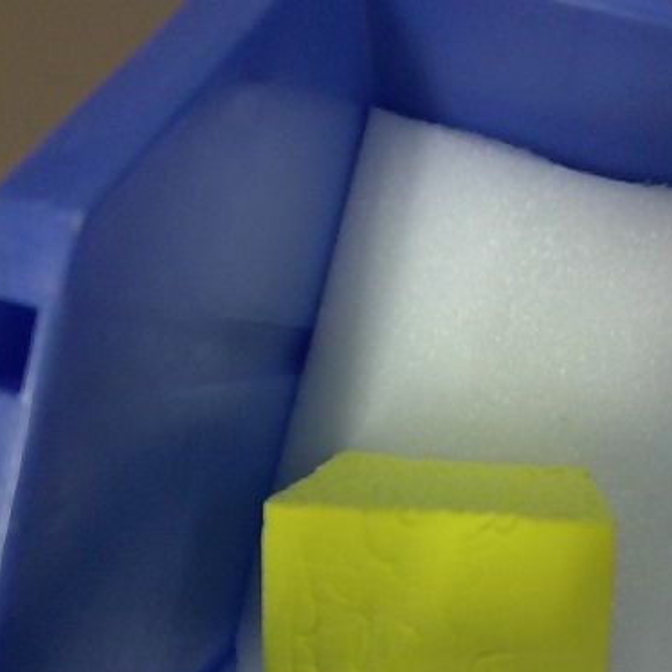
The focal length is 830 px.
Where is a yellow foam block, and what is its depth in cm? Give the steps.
Location: (436, 593)
Edges: (264, 647), (604, 671)
Size in the image = √((604 − 264)² + (671 − 647)²) = 341 px
Physical size ≈ 5.7 cm
Depth = focal length × physical size ÷ size in the image = 830 × 5.7 ÷ 341 = 13.9 cm
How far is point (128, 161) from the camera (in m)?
0.10
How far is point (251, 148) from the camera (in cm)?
13.5
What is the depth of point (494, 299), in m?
0.19
